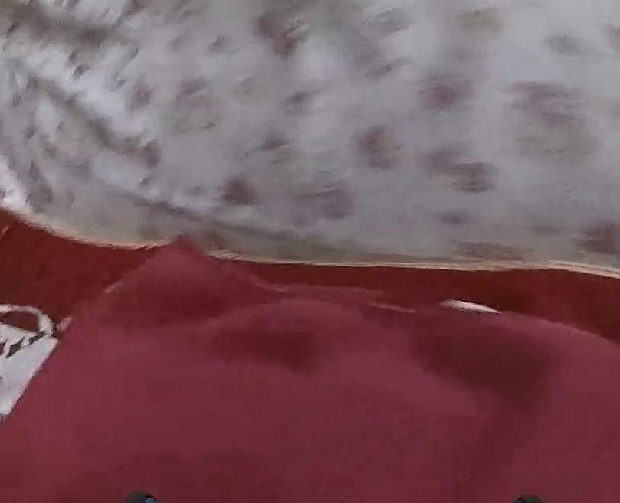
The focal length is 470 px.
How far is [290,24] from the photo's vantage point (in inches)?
12.99

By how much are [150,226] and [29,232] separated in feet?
0.548

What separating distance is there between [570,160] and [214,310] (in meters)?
0.230

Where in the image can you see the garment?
(381, 453)

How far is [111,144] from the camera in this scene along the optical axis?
419mm

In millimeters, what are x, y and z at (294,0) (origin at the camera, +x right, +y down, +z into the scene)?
(-14, -195, 325)

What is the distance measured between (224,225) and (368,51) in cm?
17.9

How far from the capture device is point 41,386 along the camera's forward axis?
0.209m

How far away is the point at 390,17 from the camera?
0.295 m

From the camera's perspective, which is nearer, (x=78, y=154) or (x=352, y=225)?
(x=352, y=225)

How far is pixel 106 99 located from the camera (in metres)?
0.421

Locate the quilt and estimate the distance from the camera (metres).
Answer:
(496, 70), 0.271 metres

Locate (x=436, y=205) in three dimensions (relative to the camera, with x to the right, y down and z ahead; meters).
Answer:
(0.083, -0.033, 0.306)

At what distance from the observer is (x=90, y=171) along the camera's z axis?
43.7cm

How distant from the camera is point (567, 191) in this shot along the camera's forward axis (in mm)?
264

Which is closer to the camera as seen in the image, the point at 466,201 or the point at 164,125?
the point at 466,201

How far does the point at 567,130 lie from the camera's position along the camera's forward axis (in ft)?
0.842

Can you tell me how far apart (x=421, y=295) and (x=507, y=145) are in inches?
4.44

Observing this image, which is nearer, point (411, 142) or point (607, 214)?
point (607, 214)
